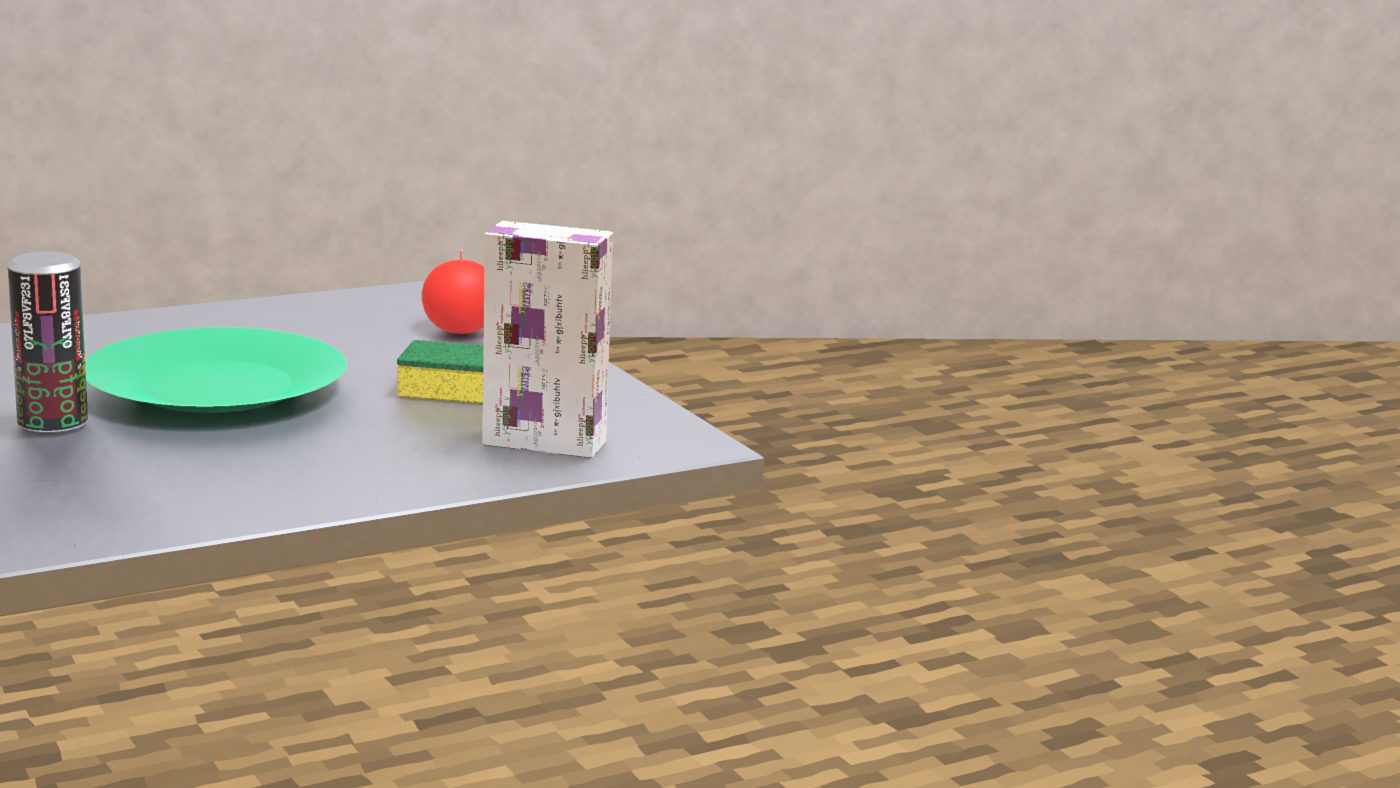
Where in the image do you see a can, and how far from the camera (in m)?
(48, 342), 1.603 m

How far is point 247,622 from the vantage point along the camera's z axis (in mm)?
3018

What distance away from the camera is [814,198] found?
4379 millimetres

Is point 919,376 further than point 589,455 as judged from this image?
Yes

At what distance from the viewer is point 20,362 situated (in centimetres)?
161.2

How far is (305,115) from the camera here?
419.1 cm

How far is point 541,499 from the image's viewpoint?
1.567m

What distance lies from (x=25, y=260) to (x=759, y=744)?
4.570 ft

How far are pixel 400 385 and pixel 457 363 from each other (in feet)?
0.173

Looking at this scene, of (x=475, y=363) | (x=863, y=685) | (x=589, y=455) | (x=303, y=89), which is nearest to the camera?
(x=589, y=455)

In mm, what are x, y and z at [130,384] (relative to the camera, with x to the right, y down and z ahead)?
(-466, -8, 1732)

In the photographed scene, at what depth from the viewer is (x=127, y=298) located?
426.3cm

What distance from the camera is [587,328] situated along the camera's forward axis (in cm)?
160.3

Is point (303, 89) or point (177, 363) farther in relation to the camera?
point (303, 89)

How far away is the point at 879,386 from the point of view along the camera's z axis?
13.721 ft

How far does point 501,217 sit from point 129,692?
172.4 centimetres

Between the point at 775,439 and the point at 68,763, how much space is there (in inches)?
62.71

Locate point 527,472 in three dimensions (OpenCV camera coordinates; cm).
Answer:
(-13.0, 5.9, 159.9)

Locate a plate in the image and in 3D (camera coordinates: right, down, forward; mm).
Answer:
[214, 368], at (-410, -22, 1790)
